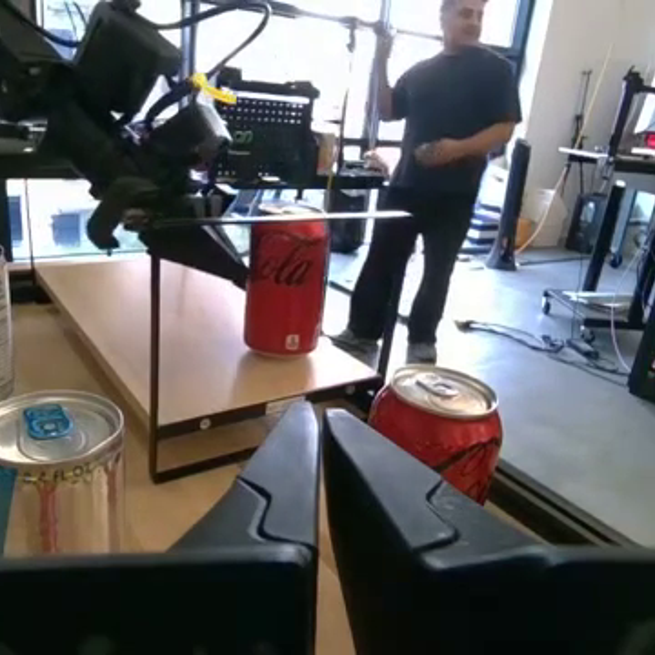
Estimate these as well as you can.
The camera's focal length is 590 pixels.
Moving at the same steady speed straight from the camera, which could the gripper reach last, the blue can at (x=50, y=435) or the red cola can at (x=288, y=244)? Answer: the red cola can
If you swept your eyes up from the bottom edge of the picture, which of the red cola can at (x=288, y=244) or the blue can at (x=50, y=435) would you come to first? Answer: the blue can
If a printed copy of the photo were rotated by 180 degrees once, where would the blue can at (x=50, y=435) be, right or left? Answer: right
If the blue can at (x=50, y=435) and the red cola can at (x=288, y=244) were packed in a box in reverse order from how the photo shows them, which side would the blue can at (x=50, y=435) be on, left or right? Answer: right
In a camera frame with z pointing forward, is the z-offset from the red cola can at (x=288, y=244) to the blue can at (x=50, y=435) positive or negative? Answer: negative
